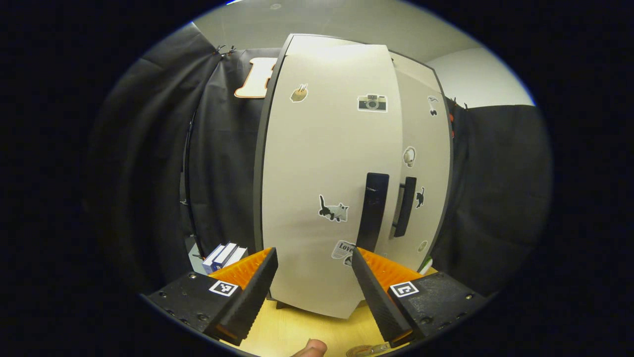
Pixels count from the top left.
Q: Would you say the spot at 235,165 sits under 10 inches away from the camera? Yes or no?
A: no
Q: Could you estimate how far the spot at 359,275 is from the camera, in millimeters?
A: about 111 millimeters
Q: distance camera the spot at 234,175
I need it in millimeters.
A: about 612 millimeters
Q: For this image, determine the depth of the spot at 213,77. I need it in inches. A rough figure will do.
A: about 20 inches
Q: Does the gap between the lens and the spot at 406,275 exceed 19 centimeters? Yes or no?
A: no
